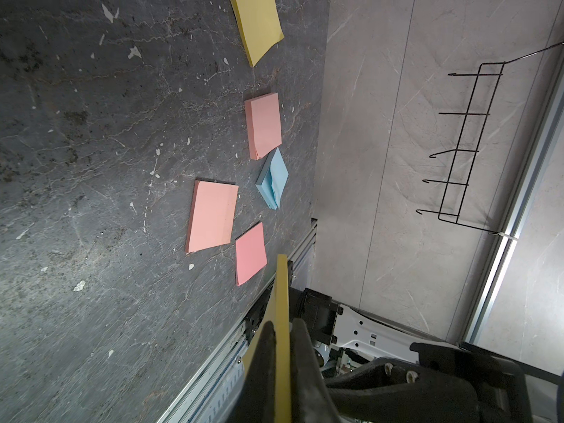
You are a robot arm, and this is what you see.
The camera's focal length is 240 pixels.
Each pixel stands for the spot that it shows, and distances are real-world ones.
est. distance the spot at pixel (270, 390) to the spot at pixel (392, 14): 712 millimetres
closer one (the spot at pixel (96, 410), the spot at pixel (265, 399)): the spot at pixel (265, 399)
farther from lens, the spot at pixel (392, 14) or the spot at pixel (270, 390): the spot at pixel (392, 14)
straight-line distance the spot at pixel (207, 337) to the spot at pixel (96, 410): 140 millimetres
d(the spot at pixel (442, 38), the spot at pixel (182, 267)): 668 millimetres
